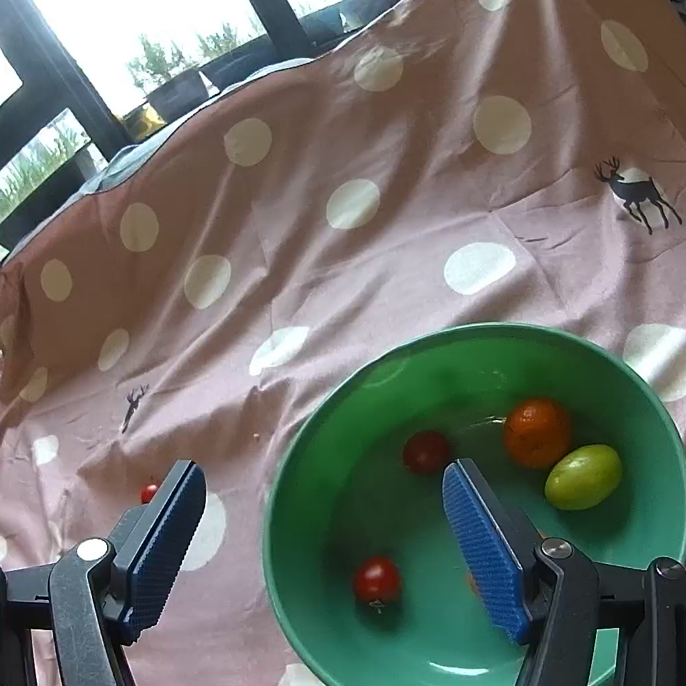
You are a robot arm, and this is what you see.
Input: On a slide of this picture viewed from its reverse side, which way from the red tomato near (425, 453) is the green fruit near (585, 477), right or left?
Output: left
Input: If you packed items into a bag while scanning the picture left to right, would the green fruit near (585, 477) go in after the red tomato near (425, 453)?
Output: yes
